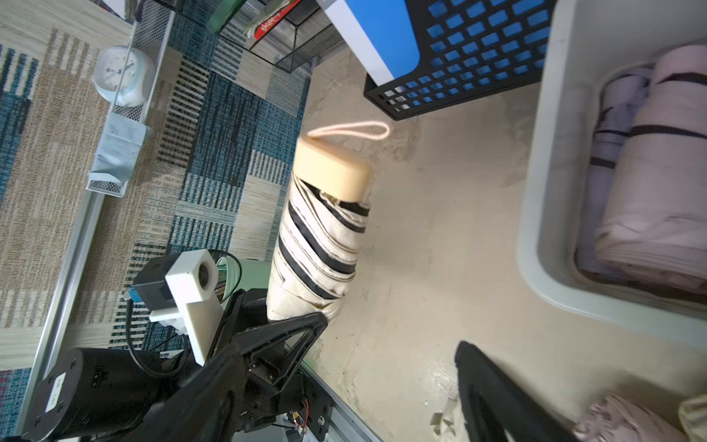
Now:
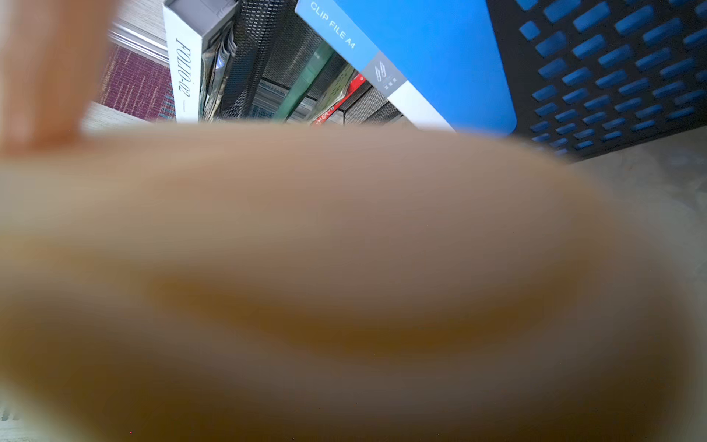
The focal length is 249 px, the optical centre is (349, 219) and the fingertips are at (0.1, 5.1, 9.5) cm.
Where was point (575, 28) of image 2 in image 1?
[452, 4]
